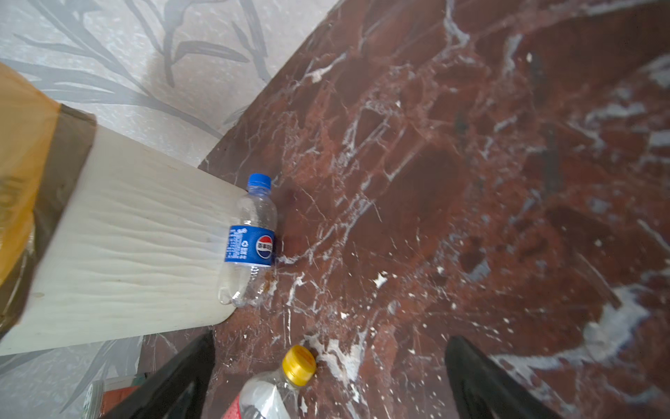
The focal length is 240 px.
Q: How far do I shift left or right to line up with the blue-labelled bottle at pixel x=247, y=262? Use a full sentence.
A: For the fingers to line up with the blue-labelled bottle at pixel x=247, y=262, the hand should shift 89 mm to the left.
Q: From the camera, how far is the blue-labelled bottle at pixel x=247, y=262? Use a full sentence.
A: The z-distance from the camera to the blue-labelled bottle at pixel x=247, y=262 is 275 mm.
